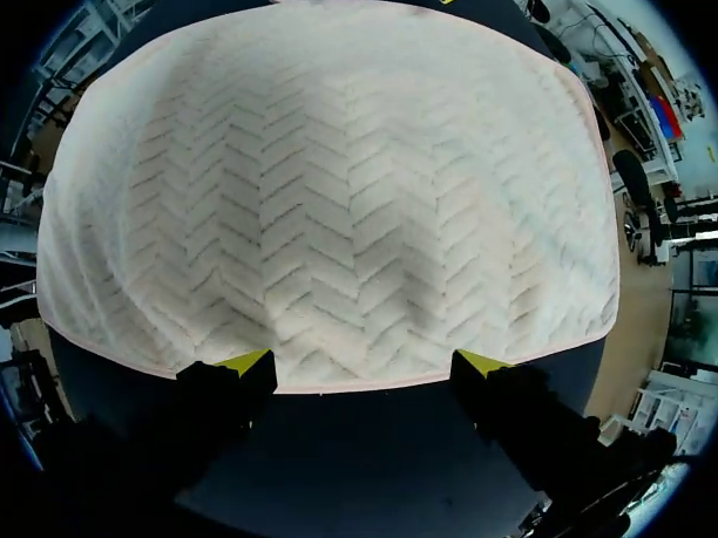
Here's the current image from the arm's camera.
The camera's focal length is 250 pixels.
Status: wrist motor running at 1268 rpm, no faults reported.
Q: Check whether the distance from the camera to the pale towel at pixel column 338, row 190 is below 2.7 inches.
A: no
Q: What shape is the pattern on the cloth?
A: The pattern is made of zigzag chevrons.
Q: please estimate depth for the spot at column 316, row 299
[inches]
A: 5.4
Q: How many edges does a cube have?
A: Twelve edges.
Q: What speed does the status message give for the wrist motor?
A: The wrist motor is running at 1268 rpm.
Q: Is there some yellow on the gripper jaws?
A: Yes, there is.
Q: Is the spot at column 268, row 264 less than 3 inches out from the lens?
A: no
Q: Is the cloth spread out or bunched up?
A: The cloth is spread out over the dark surface.
